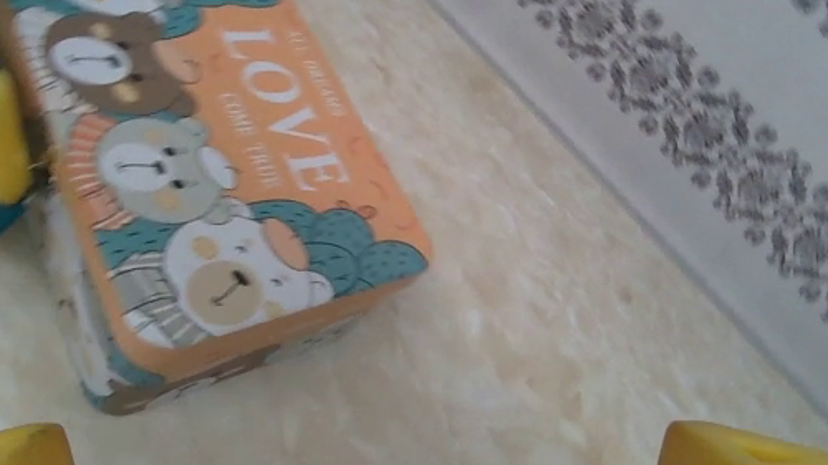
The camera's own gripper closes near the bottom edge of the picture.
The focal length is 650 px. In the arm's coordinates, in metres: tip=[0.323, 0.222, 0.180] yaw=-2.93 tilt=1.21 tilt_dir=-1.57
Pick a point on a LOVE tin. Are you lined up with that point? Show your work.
LOVE tin: pixel (212, 171)
Where the gripper would land if lowered straight down: below the image
Error right in the image ≈ -0.012 m
Error up in the image ≈ 0.127 m
Image right, in the arm's axes = (cos(yaw), sin(yaw)) = (cos(-2.93), sin(-2.93)) = (-0.978, -0.210)
Image up, in the arm's axes = (-sin(yaw), cos(yaw)) = (0.210, -0.978)
Move = error right × image right + error up × image up = -0.012 × (-0.978, -0.210) + 0.127 × (0.210, -0.978) = (0.038, -0.122) m
Goal = tip + move = (0.323, 0.222) + (0.038, -0.122) = (0.361, 0.100) m
Length of the move = √(0.038² + (-0.122)²) = 0.128 m
Lined up (within 0.02 m)? 0.128 ≥ 0.02, so no
